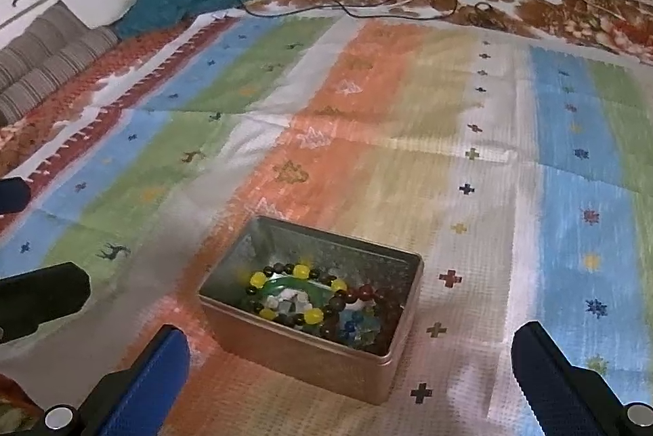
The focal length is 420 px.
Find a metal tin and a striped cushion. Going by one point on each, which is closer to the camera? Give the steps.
Metal tin: at (345, 370), depth: about 25.6 cm
Striped cushion: at (78, 55), depth: about 72.0 cm
Depths: 25.6 < 72.0
Closer: metal tin
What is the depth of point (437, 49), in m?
0.671
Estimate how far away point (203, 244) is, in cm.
38.2
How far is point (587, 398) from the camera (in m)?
0.075
